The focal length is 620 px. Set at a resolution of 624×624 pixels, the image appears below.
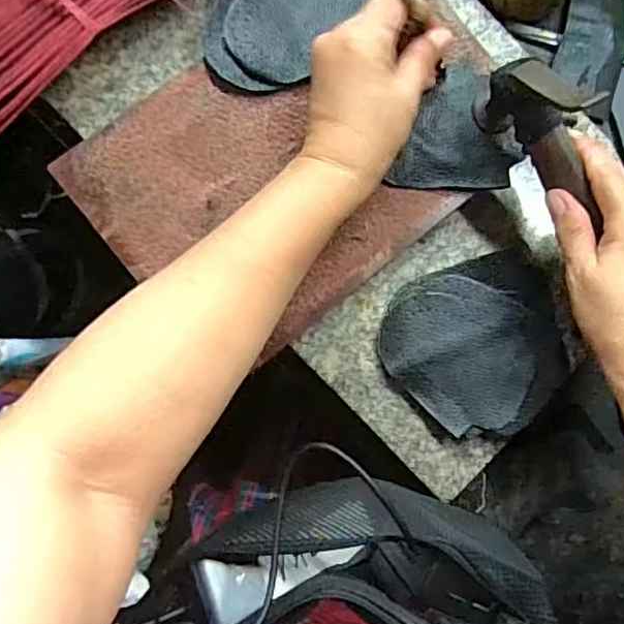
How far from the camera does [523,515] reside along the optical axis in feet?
1.396

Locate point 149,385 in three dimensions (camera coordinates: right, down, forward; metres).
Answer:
(-0.072, 0.033, 0.286)

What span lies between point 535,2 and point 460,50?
7.9 centimetres

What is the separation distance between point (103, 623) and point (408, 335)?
0.789ft

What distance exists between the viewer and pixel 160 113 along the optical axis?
41.1 centimetres

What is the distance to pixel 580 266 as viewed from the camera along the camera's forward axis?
34.0cm

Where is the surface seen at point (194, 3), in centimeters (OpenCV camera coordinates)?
(-7.8, -21.0, 43.6)

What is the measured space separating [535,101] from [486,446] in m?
0.225

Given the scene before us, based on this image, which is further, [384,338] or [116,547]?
[384,338]

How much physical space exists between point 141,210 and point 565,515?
1.179ft

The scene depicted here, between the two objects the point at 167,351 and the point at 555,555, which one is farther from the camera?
the point at 555,555

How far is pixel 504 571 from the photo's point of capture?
1.087ft

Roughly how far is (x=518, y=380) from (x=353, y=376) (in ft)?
0.364

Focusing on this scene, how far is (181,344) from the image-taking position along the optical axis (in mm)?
297

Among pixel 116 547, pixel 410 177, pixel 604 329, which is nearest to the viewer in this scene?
pixel 116 547

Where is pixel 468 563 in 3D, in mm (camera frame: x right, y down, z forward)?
(84, 134, 318)

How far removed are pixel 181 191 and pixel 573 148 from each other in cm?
24.5

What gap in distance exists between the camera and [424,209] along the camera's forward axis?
0.405 metres

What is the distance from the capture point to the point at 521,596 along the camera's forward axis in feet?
1.082

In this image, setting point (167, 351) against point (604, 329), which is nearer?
point (167, 351)

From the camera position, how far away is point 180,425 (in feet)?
0.982

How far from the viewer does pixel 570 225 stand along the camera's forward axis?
13.71 inches

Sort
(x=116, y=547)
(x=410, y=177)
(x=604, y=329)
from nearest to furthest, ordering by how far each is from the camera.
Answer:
1. (x=116, y=547)
2. (x=604, y=329)
3. (x=410, y=177)
